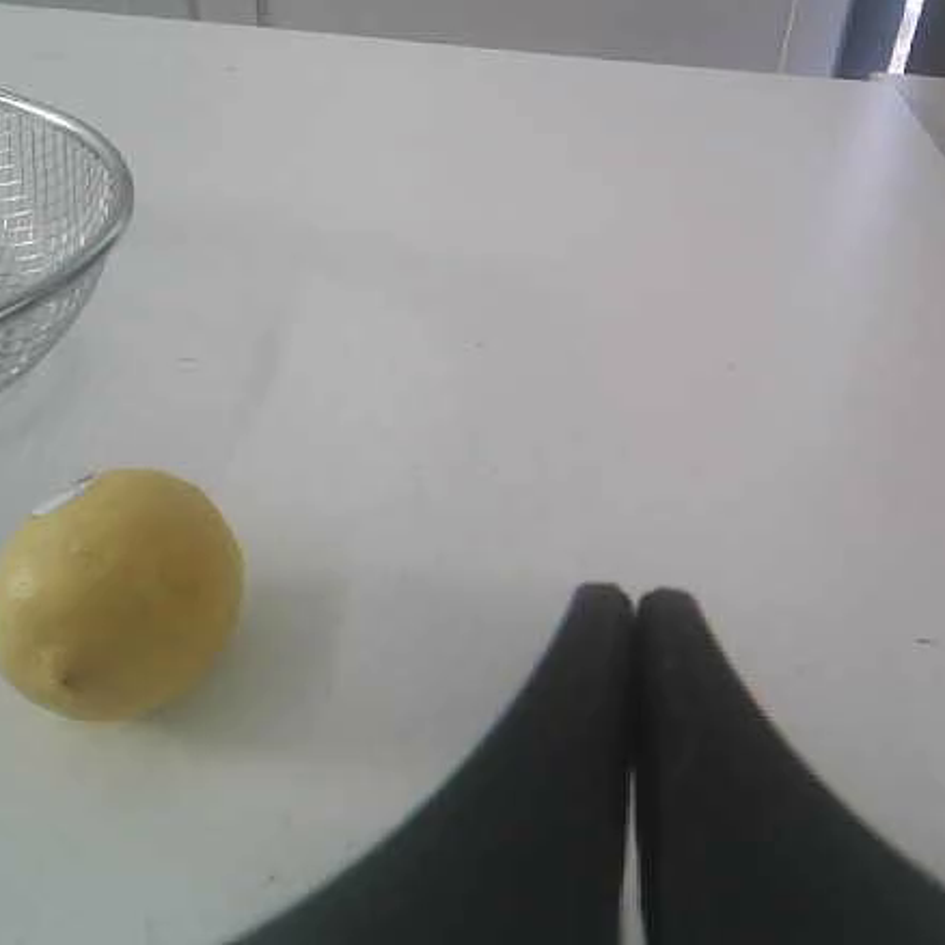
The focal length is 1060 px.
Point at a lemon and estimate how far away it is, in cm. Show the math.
Location: (113, 592)
Opposite edges: (54, 502), (178, 700)
Apparent span = √((178 − 54)² + (700 − 502)²) = 234 px
Real span ≈ 5.8 cm
Distance from the camera = focal length × real span / apparent span = 1060 × 5.8 / 234 = 26.3 cm
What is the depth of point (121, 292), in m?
0.431
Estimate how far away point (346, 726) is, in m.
0.280
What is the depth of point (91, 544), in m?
0.256
